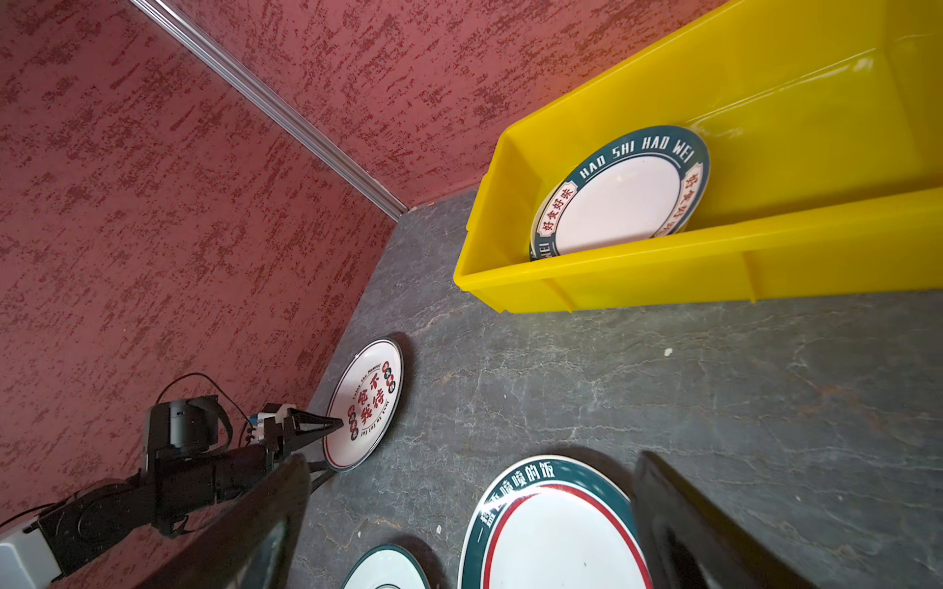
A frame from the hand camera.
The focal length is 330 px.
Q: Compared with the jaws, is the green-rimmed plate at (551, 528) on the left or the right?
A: right
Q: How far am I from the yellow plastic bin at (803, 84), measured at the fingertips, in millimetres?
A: 440
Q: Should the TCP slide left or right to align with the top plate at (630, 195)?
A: right
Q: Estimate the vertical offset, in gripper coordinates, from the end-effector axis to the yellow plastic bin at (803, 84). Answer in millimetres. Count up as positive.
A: 110
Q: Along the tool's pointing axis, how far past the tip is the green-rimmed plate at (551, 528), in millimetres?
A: 101
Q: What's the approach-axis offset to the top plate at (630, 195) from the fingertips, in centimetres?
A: 28.2
